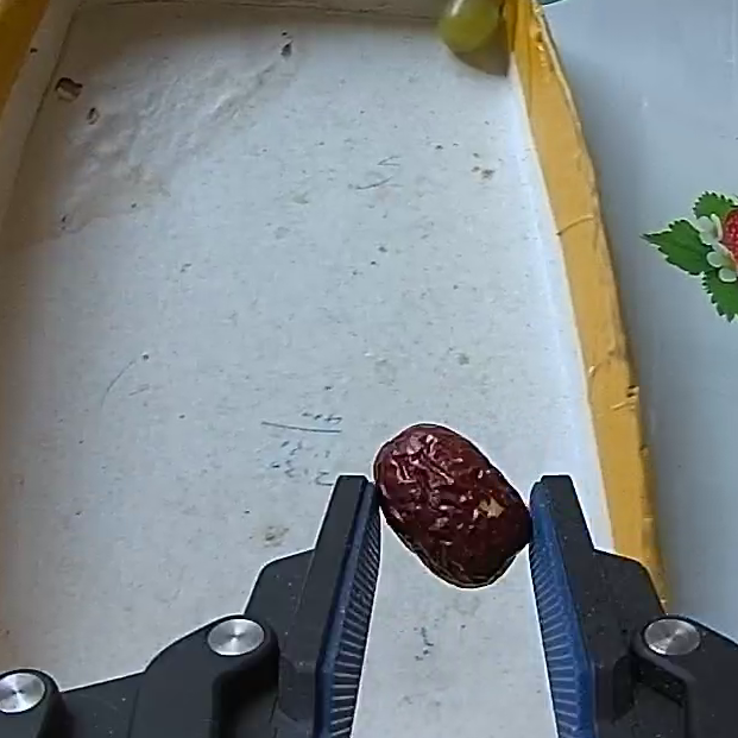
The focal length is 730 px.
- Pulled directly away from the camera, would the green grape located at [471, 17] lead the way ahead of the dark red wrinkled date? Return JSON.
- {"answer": "yes"}
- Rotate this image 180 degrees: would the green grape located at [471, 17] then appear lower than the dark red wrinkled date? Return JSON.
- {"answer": "yes"}
